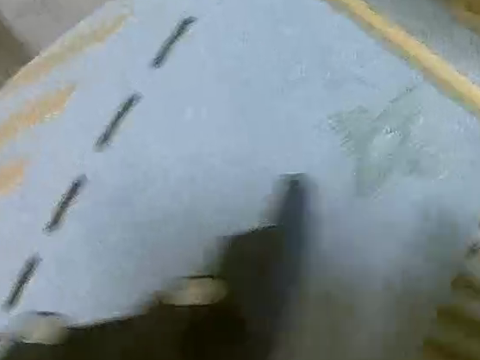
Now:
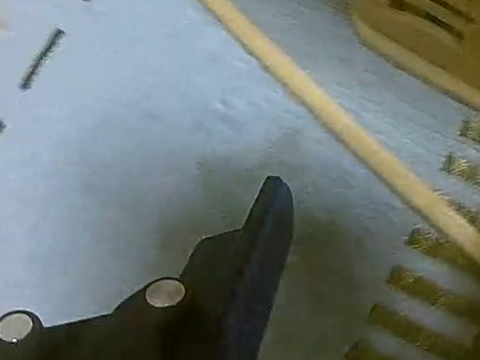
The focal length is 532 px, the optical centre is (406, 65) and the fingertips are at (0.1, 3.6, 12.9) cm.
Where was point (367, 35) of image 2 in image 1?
[462, 16]
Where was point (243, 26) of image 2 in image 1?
[361, 9]
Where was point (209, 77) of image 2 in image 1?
[333, 50]
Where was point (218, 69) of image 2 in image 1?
[340, 44]
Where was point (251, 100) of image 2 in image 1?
[373, 66]
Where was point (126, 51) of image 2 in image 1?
[257, 32]
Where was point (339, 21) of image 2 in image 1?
[439, 7]
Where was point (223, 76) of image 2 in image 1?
[345, 49]
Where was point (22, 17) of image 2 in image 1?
[149, 7]
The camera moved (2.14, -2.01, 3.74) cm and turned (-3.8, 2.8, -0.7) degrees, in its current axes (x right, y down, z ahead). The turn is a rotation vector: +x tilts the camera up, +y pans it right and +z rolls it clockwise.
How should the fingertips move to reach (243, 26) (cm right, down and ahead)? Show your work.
Same point in image 1: (361, 9)
Lens distortion: small
With the camera's turn undone = (361, 9) rotated by (3.8, -2.8, 0.7) degrees = (335, -28)
Parallax in x = 335 - 243 = 92 px
Pixels from centre = 335 - 406 = -71 px
Depth = (focal length * move right - pixels from centre * move ahead) / parallax = (532 * 2.14 - (-71) * 3.74) / 92 = (1138.48 - (-265.54)) / 92 = 1404.02 / 92 = 15.3 cm
Right of the camera ~ -4.9 cm
Down from the camera ~ -1.2 cm
Offset = (right, down, depth) - fingertips = (-4.9, -1.2, 15.3) - (0.1, 3.6, 12.9) = (-5.0, -4.8, 2.4) cm
Between the fingers? no
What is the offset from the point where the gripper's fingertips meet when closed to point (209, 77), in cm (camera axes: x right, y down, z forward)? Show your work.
Same point in image 1: (333, 50)
Lens distortion: too large to triangulate
Estimated depth ~ 13.7 cm
Right of the camera ~ -5.3 cm
Down from the camera ~ 0.3 cm
Offset = (right, down, depth) - fingertips = (-5.3, 0.3, 13.7) - (0.1, 3.6, 12.9) = (-5.4, -3.3, 0.8) cm
Between the fingers? no
